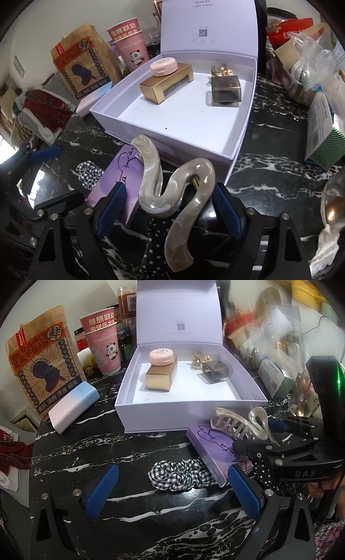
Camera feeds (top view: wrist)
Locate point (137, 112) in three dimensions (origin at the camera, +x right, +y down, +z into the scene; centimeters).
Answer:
(-5.9, -6.5, 23.5)

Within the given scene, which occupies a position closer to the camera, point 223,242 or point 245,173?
point 223,242

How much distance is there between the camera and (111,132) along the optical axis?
213mm

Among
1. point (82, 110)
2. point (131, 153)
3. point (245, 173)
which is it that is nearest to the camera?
point (245, 173)

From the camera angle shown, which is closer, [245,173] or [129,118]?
[245,173]

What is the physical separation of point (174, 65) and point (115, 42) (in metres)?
0.193

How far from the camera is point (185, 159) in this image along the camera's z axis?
0.412ft

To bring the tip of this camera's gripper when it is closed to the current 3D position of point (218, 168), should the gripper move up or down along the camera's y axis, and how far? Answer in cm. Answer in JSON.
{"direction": "up", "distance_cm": 1.9}

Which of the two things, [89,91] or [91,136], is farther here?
[89,91]

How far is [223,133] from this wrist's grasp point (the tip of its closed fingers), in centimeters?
9.4

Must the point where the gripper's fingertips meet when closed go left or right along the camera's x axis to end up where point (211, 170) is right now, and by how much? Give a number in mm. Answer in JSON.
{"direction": "right", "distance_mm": 30}

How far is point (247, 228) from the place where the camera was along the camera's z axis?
0.057 metres

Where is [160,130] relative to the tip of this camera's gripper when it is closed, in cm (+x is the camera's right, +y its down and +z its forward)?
(-1.5, -6.1, 6.4)

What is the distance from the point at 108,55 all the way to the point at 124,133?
309 mm

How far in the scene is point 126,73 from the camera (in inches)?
14.61

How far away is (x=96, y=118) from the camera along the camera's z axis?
0.649ft

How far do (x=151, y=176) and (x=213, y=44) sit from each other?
0.266m

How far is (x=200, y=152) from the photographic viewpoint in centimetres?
10.0

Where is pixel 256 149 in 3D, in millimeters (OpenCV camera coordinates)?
(109, 2, 141)

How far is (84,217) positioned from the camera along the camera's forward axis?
0.062m

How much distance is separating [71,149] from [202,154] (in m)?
0.288

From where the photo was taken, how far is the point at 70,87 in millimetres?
300

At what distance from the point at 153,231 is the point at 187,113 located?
168 mm

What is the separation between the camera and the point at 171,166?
0.160 meters

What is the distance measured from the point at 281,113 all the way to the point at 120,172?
0.828 ft

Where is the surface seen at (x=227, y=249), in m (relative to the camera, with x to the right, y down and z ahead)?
(0.056, 0.099, 0.091)

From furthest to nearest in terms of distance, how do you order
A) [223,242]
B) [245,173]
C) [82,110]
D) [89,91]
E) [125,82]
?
[89,91] → [82,110] → [125,82] → [245,173] → [223,242]
